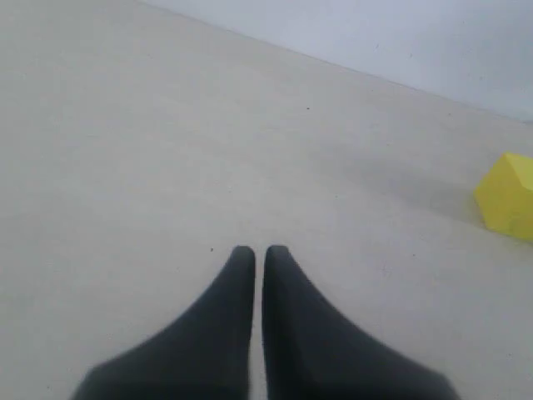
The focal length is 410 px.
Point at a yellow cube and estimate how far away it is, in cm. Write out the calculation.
Location: (508, 196)
Opposite edges: (503, 153), (503, 233)
Size in pixels = 233 - 153 = 80 px
Physical size ≈ 8.2 cm
Distance from the camera = focal length × physical size / size in pixels = 410 × 8.2 / 80 = 42.0 cm
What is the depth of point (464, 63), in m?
0.620
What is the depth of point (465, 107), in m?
0.645
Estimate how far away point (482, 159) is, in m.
0.532
